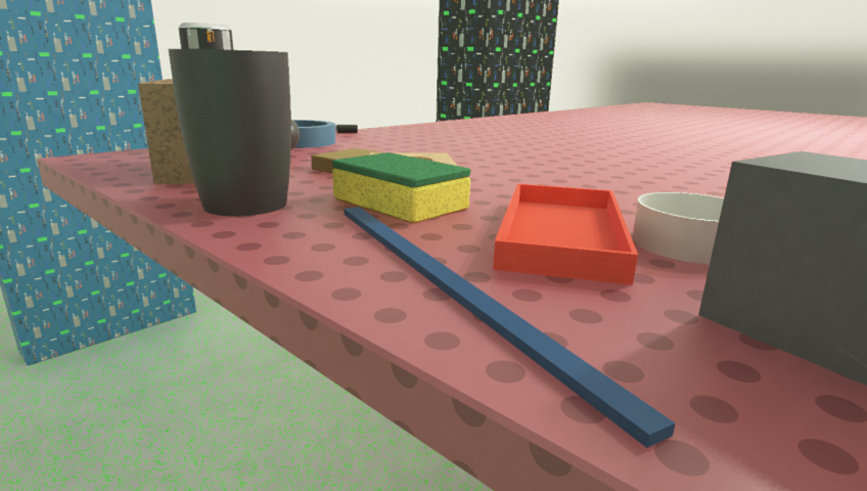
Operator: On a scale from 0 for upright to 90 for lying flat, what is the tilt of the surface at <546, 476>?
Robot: Around 0 deg
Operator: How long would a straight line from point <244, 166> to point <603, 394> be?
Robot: Around 265 millimetres
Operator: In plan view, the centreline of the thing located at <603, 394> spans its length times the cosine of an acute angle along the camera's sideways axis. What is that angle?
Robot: Around 62 deg
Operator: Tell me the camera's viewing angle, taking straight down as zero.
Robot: Around 70 deg
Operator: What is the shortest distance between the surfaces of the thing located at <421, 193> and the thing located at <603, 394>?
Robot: Around 9 millimetres
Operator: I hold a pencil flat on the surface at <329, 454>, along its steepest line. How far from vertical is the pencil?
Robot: Around 90 deg
